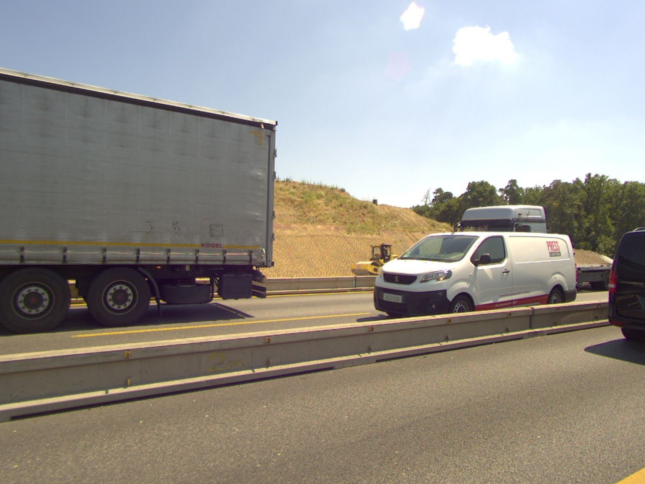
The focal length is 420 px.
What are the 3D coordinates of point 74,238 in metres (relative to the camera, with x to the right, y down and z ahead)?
(-4.14, -0.06, 6.74)

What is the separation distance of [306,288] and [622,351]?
28.0ft

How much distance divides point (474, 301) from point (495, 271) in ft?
2.69

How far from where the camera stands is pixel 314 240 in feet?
147

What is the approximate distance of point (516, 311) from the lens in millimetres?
7405

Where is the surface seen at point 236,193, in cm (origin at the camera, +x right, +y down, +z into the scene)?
(-173, -94, 831)

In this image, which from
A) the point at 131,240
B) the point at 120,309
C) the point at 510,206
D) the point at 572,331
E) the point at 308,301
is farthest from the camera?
the point at 510,206

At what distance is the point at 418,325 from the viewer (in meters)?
6.12

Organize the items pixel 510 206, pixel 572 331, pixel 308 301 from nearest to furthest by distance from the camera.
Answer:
pixel 572 331
pixel 308 301
pixel 510 206

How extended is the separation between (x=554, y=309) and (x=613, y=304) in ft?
8.41

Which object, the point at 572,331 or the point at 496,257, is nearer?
the point at 572,331

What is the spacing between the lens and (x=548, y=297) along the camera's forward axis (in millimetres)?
9825

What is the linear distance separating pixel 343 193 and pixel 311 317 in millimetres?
57362

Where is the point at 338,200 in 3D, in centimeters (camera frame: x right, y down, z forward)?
(223, -598, 6276)

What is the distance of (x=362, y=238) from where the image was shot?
49270 mm

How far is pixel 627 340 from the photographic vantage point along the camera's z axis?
706 centimetres

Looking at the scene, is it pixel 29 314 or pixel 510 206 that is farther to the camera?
pixel 510 206

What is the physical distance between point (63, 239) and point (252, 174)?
11.8 ft

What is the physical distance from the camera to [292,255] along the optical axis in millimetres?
8873

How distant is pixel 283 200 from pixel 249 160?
1085 millimetres

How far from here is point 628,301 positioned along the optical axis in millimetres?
6203

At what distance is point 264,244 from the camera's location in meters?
8.72
